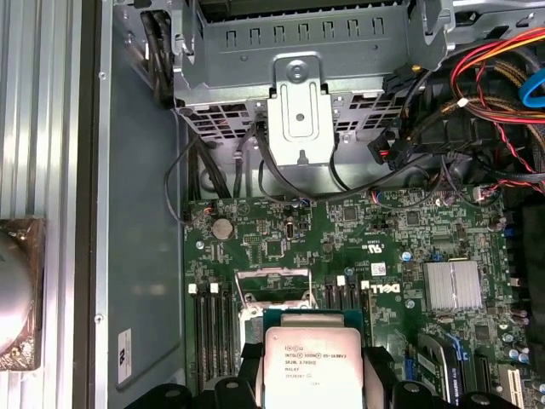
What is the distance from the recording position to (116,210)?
0.20m

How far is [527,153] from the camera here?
243 mm

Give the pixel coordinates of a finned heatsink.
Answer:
(452,284)

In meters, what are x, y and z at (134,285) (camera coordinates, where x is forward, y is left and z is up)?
(0.229, 0.094, -0.052)

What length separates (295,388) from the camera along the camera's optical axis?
0.14 meters

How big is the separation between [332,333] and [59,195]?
350mm

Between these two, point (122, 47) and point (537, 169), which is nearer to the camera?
point (122, 47)

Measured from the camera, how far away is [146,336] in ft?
0.81

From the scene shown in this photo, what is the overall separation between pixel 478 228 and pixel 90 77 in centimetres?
33.4

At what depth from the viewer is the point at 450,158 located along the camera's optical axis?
1.004 ft

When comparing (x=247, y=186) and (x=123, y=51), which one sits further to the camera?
(x=247, y=186)

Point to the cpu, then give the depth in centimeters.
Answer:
[312, 364], 14.1 centimeters

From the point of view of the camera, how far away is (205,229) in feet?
1.08

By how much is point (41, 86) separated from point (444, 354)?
0.47 metres

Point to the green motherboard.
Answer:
(409,248)

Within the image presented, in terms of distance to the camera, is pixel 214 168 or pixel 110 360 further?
pixel 214 168

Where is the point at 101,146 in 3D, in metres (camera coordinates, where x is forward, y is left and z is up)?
(0.188, 0.096, 0.035)

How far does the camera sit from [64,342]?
35.4 centimetres

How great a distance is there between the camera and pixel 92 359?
17.4 centimetres

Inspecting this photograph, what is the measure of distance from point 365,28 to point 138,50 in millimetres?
170
